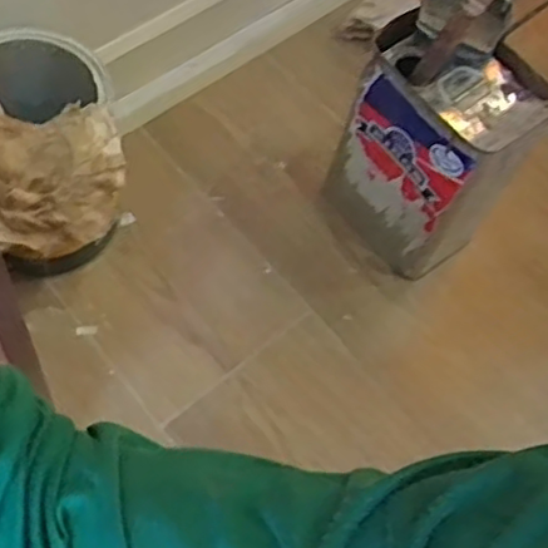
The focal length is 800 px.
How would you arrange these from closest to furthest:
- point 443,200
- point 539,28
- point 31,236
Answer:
point 31,236
point 443,200
point 539,28

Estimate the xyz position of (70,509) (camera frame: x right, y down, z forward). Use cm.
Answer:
(-7.3, 8.5, 28.6)

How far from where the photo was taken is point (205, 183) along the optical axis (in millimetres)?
937

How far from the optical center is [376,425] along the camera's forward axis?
0.82 metres

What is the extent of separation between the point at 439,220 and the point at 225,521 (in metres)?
0.58

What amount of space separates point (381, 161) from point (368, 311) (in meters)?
0.17

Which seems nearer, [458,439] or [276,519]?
[276,519]

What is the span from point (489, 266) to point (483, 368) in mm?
131

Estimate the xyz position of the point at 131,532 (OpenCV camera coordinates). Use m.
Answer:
(-0.049, 0.089, 0.276)

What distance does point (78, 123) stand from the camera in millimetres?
687

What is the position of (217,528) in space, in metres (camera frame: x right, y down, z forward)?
(-0.019, 0.085, 0.270)

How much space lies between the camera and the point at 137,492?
28.6 centimetres

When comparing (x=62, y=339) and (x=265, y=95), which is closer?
(x=62, y=339)

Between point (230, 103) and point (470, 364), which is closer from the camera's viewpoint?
point (470, 364)

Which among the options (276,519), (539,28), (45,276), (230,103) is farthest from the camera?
(539,28)

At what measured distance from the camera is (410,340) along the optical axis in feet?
2.88

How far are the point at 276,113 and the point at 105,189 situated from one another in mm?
361

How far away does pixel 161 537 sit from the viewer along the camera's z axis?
0.27m

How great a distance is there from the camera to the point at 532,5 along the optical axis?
3.851ft

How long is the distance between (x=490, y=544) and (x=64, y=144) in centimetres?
52.9

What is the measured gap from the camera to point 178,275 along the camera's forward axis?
0.86 m

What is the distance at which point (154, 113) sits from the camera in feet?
3.25

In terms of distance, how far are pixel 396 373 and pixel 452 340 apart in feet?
0.24
